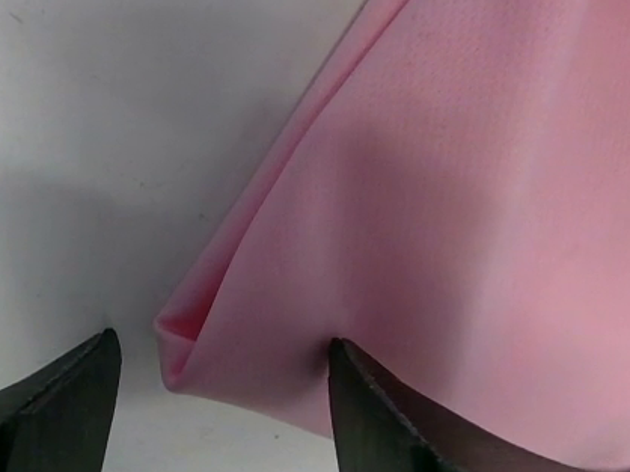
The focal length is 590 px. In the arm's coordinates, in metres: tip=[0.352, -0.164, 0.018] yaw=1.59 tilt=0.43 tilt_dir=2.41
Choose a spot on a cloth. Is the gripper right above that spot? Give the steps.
Cloth: at (486, 202)
Where the gripper would land: (221, 348)
Error right in the picture ≈ 0.063 m
Error up in the picture ≈ 0.036 m
Picture right, in the arm's axes = (cos(yaw), sin(yaw)) = (cos(1.59), sin(1.59)) = (-0.019, 1.000)
Picture up, in the arm's axes = (-sin(yaw), cos(yaw)) = (-1.000, -0.019)
Move = error right × picture right + error up × picture up = 0.063 × (-0.019, 1.000) + 0.036 × (-1.000, -0.019) = (-0.037, 0.062) m
Target = tip + move = (0.352, -0.164) + (-0.037, 0.062) = (0.315, -0.102) m
Distance to move = √((-0.037)² + 0.062²) = 0.072 m
Lined up (within 0.02 m)? 0.072 ≥ 0.02, so no
